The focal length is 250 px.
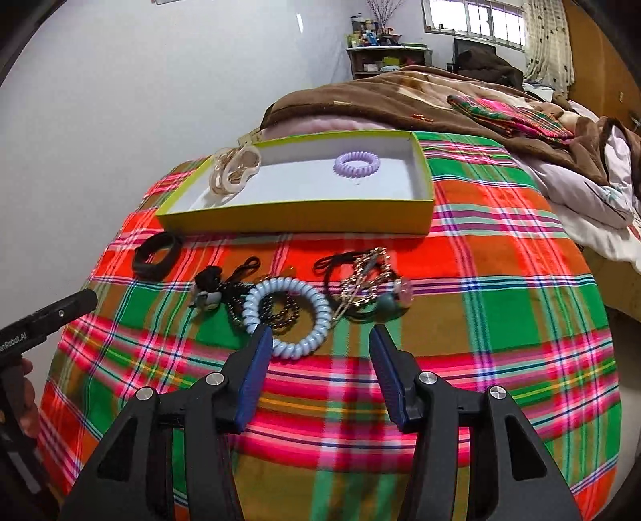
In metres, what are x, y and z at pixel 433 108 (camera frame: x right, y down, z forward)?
(0.299, -0.417, 0.489)

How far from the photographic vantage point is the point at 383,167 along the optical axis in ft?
0.835

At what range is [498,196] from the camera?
0.198 meters

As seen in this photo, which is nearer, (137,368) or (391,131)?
(137,368)

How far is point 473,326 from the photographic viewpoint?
128 mm

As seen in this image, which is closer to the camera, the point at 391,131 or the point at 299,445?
the point at 299,445

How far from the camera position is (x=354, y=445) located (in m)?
0.100

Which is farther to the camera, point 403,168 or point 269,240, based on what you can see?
point 403,168

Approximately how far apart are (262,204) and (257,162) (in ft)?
0.491

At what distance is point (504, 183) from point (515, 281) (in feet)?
0.488

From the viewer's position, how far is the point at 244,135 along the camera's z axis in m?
1.127

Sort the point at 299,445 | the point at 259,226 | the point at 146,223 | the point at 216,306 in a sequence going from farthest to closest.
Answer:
1. the point at 146,223
2. the point at 259,226
3. the point at 216,306
4. the point at 299,445

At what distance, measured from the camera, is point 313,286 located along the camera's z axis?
0.169m

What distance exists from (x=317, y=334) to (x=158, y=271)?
0.559 feet

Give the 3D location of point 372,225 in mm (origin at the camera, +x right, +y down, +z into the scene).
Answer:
(42, -34, 185)

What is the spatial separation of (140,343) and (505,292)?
285mm

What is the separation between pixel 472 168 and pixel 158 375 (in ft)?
1.231

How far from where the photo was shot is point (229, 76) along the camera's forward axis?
0.885 m

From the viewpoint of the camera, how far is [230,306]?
0.165 m

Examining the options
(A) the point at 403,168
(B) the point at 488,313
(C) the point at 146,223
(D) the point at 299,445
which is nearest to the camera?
(D) the point at 299,445

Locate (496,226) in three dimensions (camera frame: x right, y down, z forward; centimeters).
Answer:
(15.6, -3.8, 17.3)

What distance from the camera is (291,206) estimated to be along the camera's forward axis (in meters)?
0.186

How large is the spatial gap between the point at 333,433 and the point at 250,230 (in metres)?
0.176
